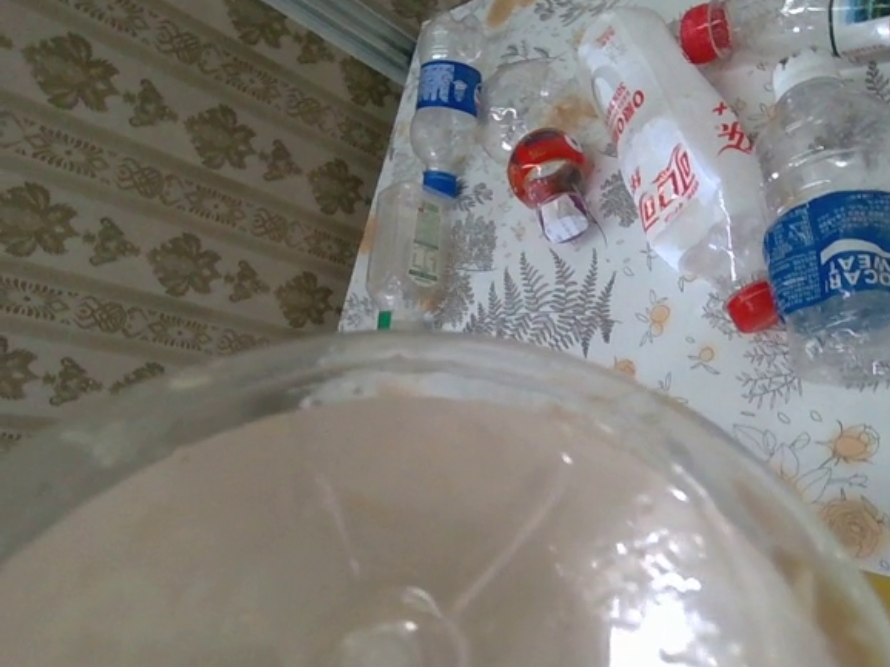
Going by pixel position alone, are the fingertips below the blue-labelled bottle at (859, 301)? Yes.
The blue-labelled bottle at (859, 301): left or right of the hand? Should be right.
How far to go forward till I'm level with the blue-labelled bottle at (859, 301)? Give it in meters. I'd say 0.154m.
